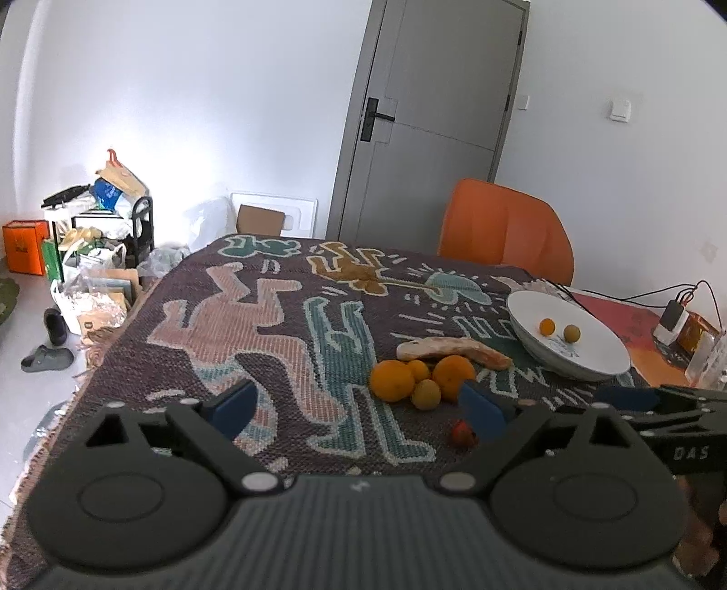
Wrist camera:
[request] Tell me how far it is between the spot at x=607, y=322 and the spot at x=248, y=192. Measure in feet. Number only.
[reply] 5.5
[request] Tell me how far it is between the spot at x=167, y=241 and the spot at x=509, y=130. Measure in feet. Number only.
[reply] 6.7
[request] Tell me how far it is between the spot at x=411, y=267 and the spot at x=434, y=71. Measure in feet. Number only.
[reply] 4.9
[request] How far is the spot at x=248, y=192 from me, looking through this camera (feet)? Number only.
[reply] 5.4
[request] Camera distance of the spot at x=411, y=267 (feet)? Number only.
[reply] 1.9
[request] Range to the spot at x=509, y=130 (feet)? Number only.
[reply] 5.2
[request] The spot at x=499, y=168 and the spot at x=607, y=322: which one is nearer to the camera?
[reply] spot at x=607, y=322
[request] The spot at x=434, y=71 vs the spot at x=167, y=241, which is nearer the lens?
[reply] spot at x=434, y=71
